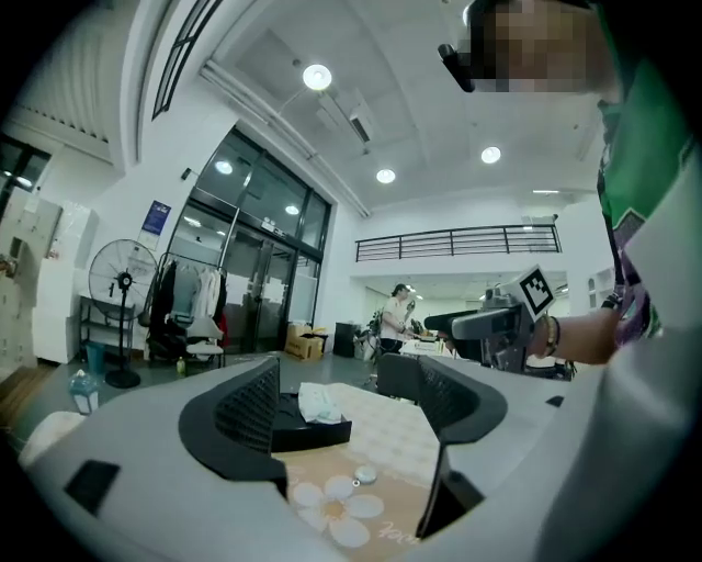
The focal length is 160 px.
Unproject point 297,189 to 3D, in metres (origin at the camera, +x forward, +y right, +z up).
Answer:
(4.328, -1.526, 2.609)

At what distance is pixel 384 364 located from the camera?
4.617 feet

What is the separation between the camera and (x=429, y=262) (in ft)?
15.666

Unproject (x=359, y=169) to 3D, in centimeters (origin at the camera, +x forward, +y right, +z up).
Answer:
(511.9, 28.7, 380.5)

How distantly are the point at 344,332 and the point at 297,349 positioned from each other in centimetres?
136.1

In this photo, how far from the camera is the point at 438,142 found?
371.0 cm

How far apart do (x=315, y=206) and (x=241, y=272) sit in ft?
10.197

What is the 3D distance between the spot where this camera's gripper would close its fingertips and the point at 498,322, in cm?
19.8

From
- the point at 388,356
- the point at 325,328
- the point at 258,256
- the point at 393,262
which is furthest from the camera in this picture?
the point at 393,262

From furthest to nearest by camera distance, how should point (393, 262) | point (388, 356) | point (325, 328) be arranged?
point (393, 262) → point (325, 328) → point (388, 356)

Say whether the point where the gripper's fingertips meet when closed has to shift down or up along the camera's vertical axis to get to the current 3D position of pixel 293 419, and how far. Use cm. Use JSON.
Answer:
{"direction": "down", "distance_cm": 32.9}

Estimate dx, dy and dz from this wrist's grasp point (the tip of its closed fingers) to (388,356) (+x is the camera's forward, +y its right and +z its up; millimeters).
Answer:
(1272, 328, -625)

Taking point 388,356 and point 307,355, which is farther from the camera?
point 307,355

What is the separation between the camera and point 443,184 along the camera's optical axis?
5.078 m

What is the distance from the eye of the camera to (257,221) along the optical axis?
315.5cm

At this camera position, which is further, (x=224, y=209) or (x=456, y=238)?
(x=456, y=238)

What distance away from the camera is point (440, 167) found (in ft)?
14.711

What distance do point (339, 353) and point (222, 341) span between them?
2923mm

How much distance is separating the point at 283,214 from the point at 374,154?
134.18 inches

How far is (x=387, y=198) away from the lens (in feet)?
20.459

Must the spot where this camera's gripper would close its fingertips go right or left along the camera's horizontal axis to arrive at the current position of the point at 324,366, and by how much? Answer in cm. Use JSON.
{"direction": "left", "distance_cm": 56.1}

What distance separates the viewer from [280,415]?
368mm

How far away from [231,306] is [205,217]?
68.19 inches

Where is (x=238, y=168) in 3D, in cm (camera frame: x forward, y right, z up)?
(279.4, -242.5, 241.1)

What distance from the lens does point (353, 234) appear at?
20.054ft

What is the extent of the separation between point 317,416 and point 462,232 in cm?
573.3

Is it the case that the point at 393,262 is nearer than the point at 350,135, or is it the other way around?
the point at 350,135
